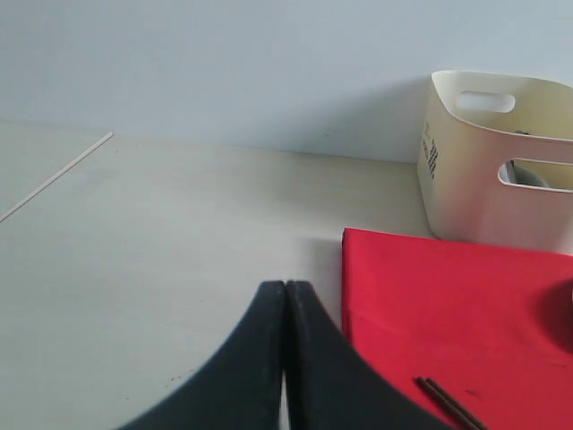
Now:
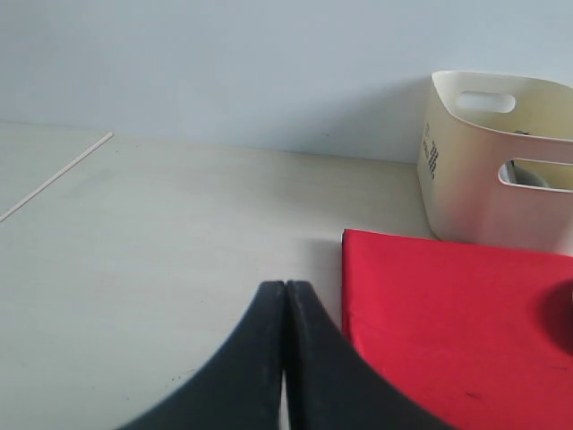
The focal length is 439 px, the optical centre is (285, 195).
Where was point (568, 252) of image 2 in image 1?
[567, 251]
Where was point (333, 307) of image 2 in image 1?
[333, 306]
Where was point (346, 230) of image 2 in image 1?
[346, 229]
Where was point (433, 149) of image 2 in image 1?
[433, 148]
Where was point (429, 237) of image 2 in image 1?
[428, 237]
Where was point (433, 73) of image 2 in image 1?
[433, 73]
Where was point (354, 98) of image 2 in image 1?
[354, 98]
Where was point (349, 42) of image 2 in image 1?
[349, 42]
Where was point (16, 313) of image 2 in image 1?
[17, 312]
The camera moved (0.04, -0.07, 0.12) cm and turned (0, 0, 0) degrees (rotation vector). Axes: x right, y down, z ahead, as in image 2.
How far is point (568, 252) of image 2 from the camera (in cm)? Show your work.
In image 1: (567, 251)
Lens distortion: small
Without the rotation = (567, 251) rotated by (0, 0, 0) degrees = (567, 251)
Shift in x = 567 - 568 = -1 px, too small to triangulate
Depth ≈ 45.4 cm
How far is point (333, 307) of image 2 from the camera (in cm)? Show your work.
In image 1: (333, 306)
Lens distortion: small
Without the rotation = (333, 306) rotated by (0, 0, 0) degrees = (333, 306)
Shift in y = 306 - 307 = -1 px, too small to triangulate
Depth ≈ 39.1 cm
